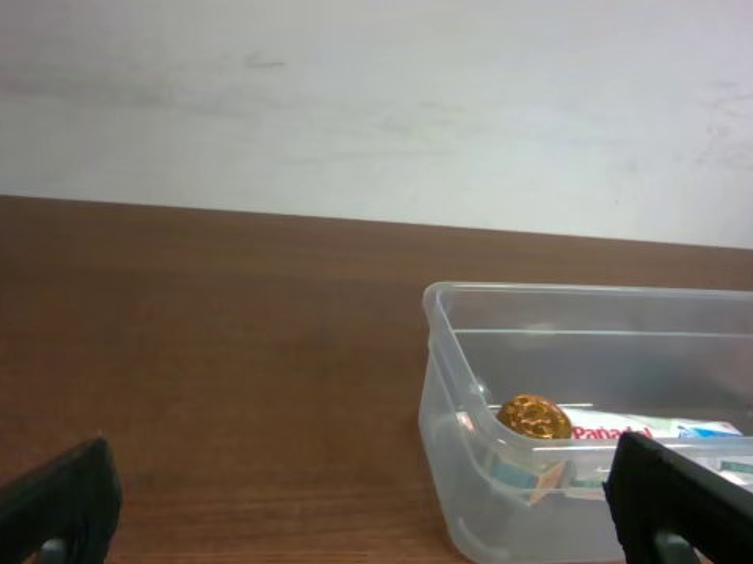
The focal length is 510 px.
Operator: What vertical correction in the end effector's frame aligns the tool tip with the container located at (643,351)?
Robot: Move 132 mm down.
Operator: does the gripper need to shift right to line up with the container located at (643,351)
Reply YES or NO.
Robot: YES
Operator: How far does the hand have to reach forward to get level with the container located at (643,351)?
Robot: Estimated 234 mm.
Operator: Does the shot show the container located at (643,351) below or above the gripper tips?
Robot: In the shot, the container located at (643,351) is above the gripper tips.
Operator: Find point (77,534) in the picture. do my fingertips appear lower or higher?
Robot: In the picture, the fingertips appear higher than point (77,534).
